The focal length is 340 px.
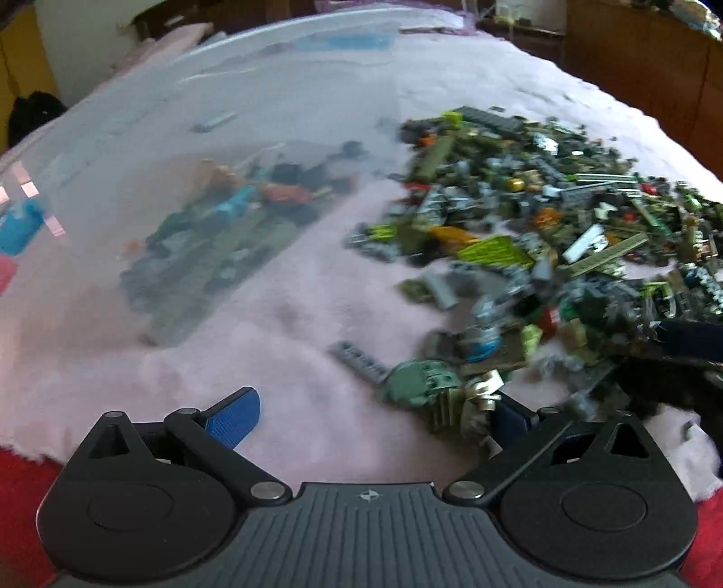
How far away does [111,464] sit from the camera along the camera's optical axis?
55 mm

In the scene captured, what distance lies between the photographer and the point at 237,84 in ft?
0.40

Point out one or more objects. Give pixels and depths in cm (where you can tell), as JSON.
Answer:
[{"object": "clear plastic bin", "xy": [190, 190]}, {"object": "red cover", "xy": [22, 497]}, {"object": "pink blanket", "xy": [294, 326], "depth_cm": 18.2}]

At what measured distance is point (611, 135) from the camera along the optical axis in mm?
325

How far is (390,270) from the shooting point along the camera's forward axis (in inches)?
7.86

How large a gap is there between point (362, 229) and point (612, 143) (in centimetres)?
36.6

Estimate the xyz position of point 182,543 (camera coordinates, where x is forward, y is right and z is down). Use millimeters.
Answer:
(40, -31, 39)

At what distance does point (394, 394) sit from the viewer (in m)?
0.15

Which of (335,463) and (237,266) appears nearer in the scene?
(335,463)

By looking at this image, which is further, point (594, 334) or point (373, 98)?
point (373, 98)

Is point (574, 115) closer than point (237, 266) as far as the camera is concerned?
No

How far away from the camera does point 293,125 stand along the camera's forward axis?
169 millimetres

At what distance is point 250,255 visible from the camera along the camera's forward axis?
0.20 metres

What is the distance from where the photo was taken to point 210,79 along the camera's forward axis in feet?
0.36

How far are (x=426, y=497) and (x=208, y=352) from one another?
0.510 feet

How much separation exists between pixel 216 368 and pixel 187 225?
78mm

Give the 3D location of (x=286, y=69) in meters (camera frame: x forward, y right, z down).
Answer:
(0.139, -0.043, -0.125)

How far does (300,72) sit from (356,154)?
90mm
